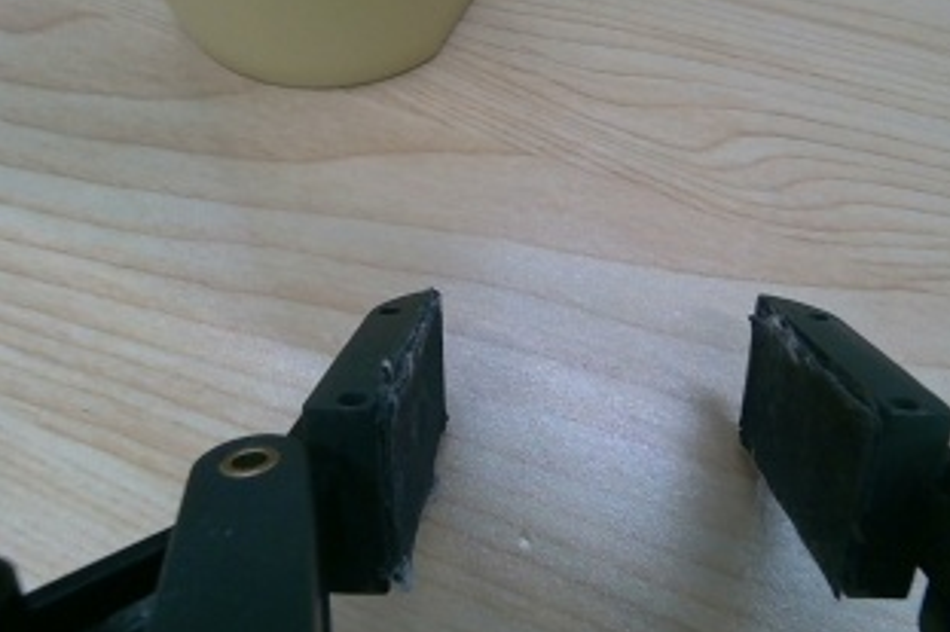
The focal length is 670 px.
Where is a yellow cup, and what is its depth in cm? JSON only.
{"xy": [313, 13], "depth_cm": 12.7}
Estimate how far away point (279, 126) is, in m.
0.139
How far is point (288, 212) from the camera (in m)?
0.128
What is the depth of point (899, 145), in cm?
14.5
